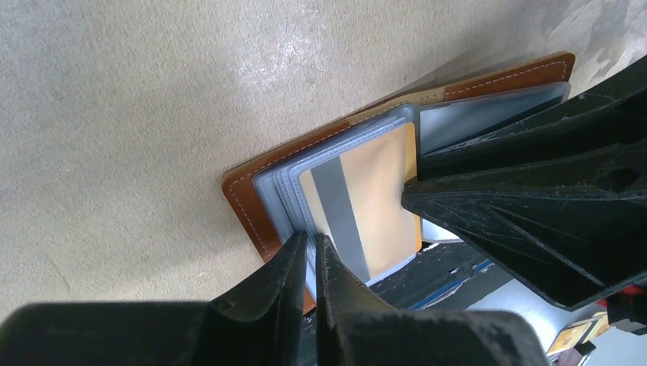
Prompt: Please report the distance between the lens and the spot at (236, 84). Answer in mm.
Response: 110 millimetres

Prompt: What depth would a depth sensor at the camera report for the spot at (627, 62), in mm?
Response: 198 millimetres

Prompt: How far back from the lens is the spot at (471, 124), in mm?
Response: 147 millimetres

